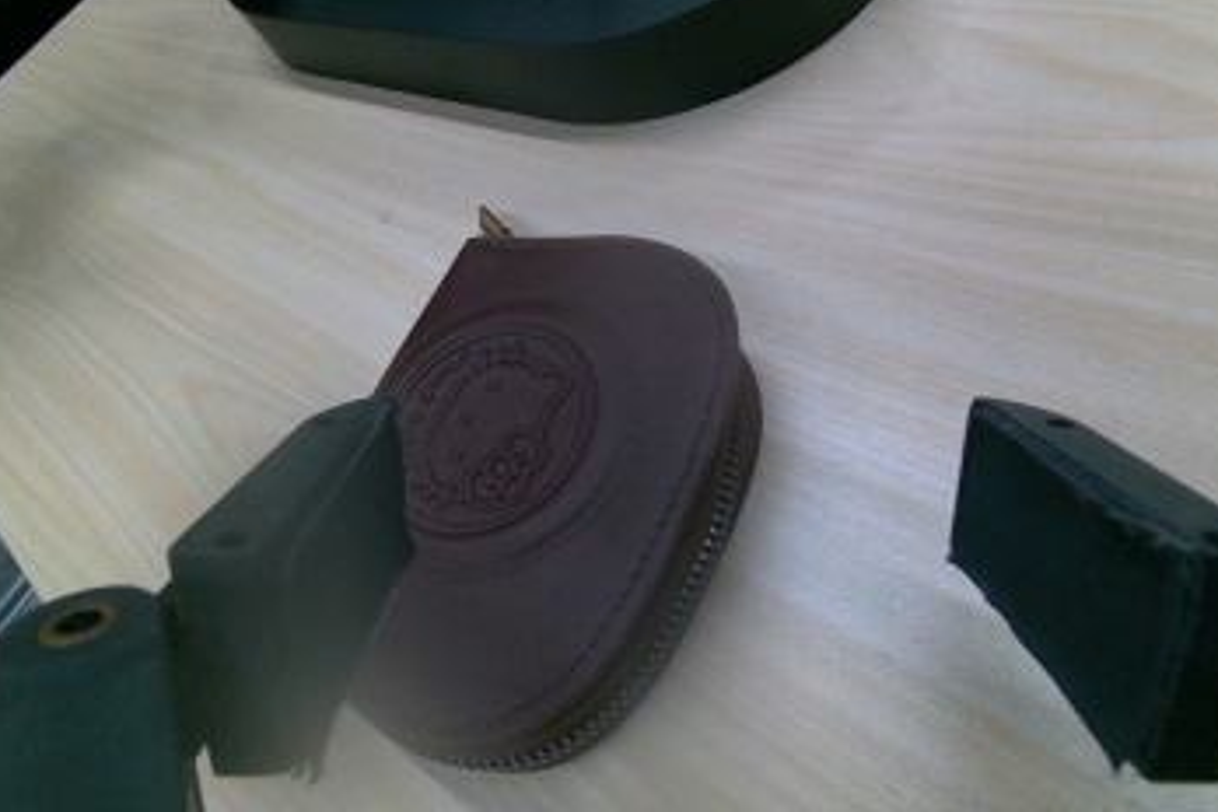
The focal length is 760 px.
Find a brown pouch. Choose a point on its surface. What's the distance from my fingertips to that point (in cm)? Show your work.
Where the fingertips would meet: at (671, 435), depth: about 11.2 cm
Brown pouch: at (568, 379), depth: about 15.3 cm
Ahead = object depth - fingertip depth = 15.3 - 11.2 = 4.1 cm
Right of the fingertips: about -1.7 cm
Down from the fingertips: about -0.9 cm
Total distance = sqrt(ahead^2 + right^2 + down^2) = sqrt(4.1^2 + (-1.7)^2 + (-0.9)^2) = 4.5 cm
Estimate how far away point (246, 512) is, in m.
0.071
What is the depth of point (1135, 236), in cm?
15.3
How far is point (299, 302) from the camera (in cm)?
24.3
